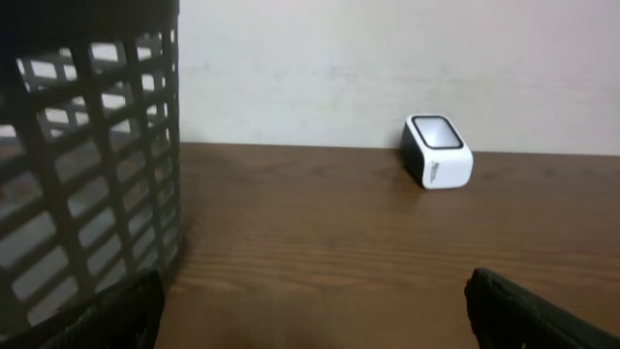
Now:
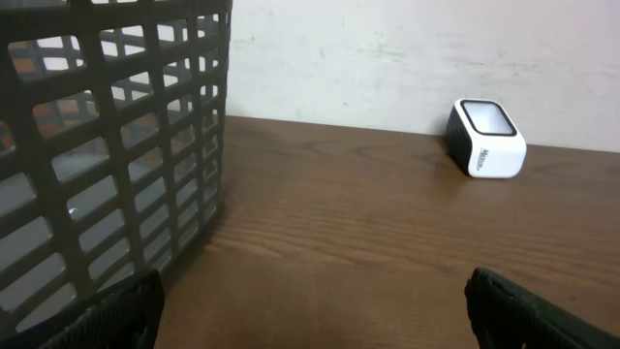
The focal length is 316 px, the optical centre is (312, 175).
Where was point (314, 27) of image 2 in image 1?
[267, 52]
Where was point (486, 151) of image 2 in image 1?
[437, 164]
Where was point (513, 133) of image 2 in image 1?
[460, 145]
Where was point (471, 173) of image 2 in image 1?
[425, 185]
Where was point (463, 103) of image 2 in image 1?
[414, 119]
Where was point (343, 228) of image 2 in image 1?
[307, 253]
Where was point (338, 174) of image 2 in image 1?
[300, 197]
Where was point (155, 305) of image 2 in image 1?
on the gripper
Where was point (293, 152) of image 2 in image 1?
[254, 177]
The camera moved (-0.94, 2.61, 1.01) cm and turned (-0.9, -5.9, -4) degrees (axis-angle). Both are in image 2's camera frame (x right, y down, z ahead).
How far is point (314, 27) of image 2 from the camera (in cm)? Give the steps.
Same point in image 1: (267, 52)
Lens distortion: small
Corrected for the turn = (267, 52) rotated by (0.9, 5.9, 4) degrees = (308, 46)
Disparity in y = 46 - 27 = 19 px
Pixels from centre = 46 - 175 = -129 px
Depth = (focal length * move down - pixels from centre * move ahead) / disparity = (316 * 2.61 - (-129) * 1.01) / 19 = (824.76 - (-130.29)) / 19 = 955.05 / 19 = 50.3 cm
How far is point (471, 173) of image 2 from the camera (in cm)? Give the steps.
Same point in image 1: (425, 185)
Lens distortion: small
Corrected for the turn = (425, 185) rotated by (0.9, 5.9, 4) degrees = (462, 190)
Disparity in y = 190 - 173 = 17 px
Pixels from centre = 190 - 175 = 15 px
Depth = (focal length * move down - pixels from centre * move ahead) / disparity = (316 * 2.61 - 15 * 1.01) / 17 = (824.76 - 15.15) / 17 = 809.61 / 17 = 47.6 cm
